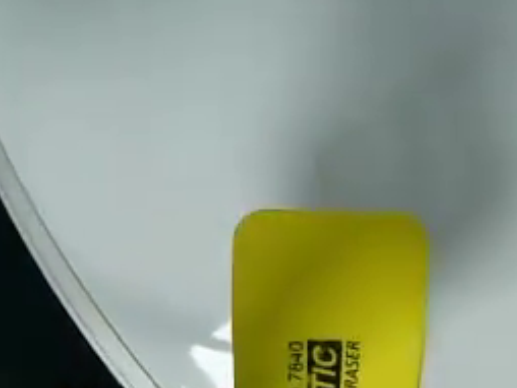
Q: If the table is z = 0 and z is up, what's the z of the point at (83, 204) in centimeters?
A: 0.0 cm
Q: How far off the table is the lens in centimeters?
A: 18.5 cm
